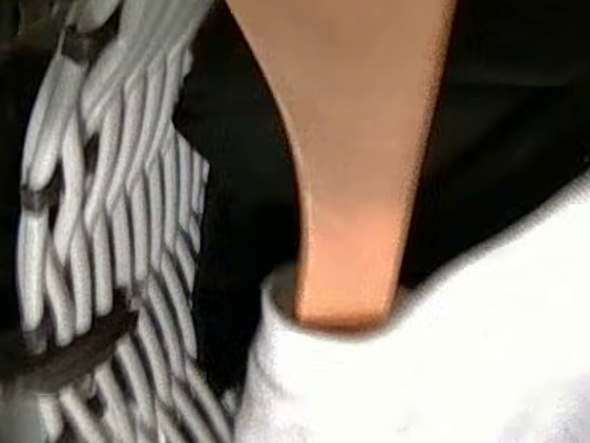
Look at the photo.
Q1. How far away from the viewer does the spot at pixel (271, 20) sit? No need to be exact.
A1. 5 inches

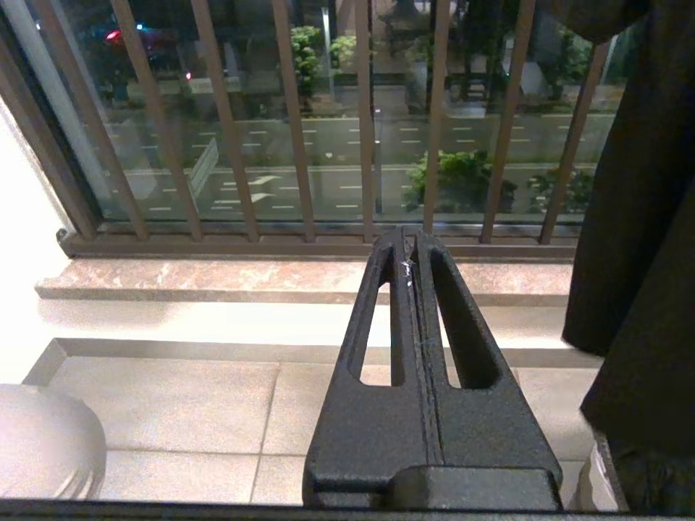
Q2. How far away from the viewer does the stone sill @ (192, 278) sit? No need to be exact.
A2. 41 inches

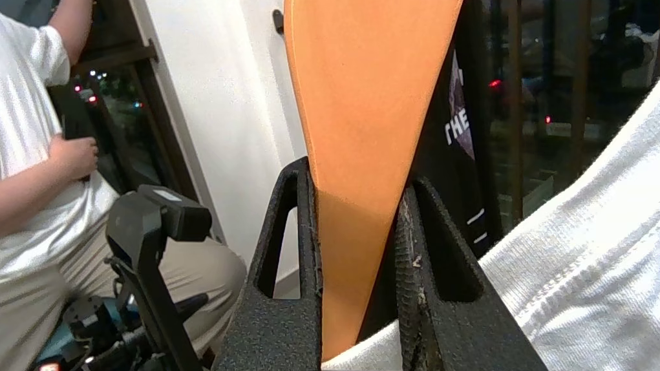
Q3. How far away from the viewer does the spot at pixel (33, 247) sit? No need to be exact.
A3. 36 inches

